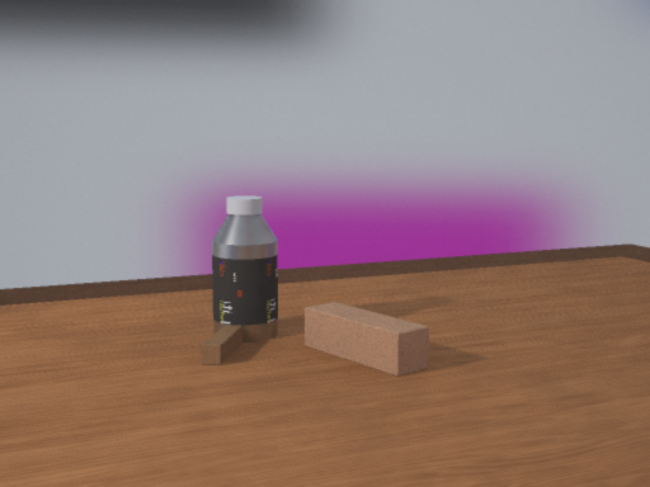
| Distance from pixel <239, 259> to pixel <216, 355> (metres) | 0.09 |
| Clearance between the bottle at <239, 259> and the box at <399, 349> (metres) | 0.04 |
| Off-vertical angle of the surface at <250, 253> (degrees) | 0 |
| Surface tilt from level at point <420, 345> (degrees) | 90 |
